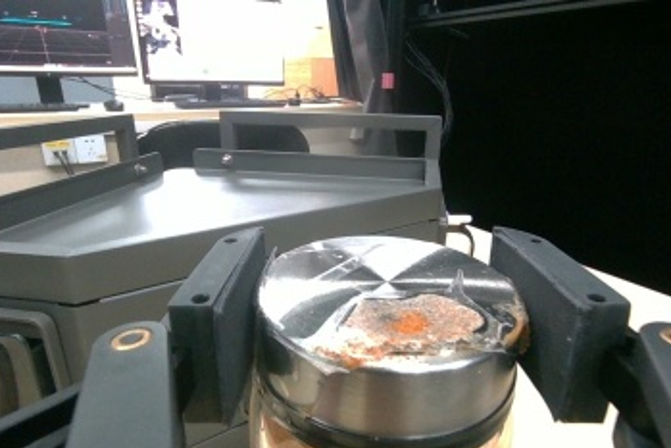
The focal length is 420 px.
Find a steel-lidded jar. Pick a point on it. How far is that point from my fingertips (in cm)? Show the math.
Where the fingertips would meet: pixel (371, 259), depth ≈ 11.4 cm
Steel-lidded jar: pixel (391, 323), depth ≈ 7.7 cm
Forward = object depth - fingertip depth = 7.7 - 11.4 = -3.7 cm
Right of the fingertips ≈ 0.1 cm
Down from the fingertips ≈ 1.0 cm
Distance = √(forward² + right² + down²) = √((-3.7)² + 0.1² + 1.0²) = 3.8 cm
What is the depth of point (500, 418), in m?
0.08
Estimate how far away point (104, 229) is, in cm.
22.7
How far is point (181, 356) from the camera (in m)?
0.07
